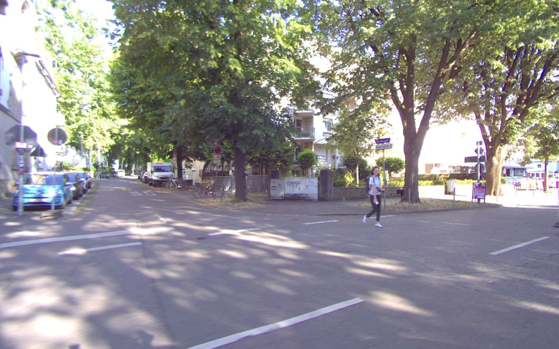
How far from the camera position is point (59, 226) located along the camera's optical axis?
9495mm

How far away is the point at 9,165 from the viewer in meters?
18.7

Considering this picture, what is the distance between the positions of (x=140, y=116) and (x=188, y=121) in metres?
16.5

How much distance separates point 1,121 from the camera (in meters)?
17.3

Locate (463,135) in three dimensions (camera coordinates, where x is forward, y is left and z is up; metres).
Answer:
(51.54, -30.63, 6.20)

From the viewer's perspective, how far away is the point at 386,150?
40894 mm

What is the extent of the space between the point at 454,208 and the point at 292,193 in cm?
748

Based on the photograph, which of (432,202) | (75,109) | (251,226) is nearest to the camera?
(251,226)

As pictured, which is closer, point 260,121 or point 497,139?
point 260,121

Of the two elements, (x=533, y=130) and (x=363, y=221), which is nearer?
(x=363, y=221)

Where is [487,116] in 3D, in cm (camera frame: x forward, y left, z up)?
(2275, -1532, 411)

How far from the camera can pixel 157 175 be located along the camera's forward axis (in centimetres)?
3249

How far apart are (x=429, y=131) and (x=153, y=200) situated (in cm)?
4211

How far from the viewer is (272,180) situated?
54.2 feet

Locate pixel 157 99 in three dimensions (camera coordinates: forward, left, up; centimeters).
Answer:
(2551, 965, 569)

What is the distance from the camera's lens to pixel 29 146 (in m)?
11.4

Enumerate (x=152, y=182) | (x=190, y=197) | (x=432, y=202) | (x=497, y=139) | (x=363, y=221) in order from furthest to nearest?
(x=152, y=182) > (x=497, y=139) > (x=190, y=197) > (x=432, y=202) > (x=363, y=221)

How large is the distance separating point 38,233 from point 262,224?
5716mm

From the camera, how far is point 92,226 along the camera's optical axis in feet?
29.7

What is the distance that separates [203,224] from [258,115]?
5488 millimetres

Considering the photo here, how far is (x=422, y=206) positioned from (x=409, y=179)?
7.51ft

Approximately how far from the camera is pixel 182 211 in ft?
38.4

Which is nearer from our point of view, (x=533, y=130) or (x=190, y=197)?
(x=190, y=197)
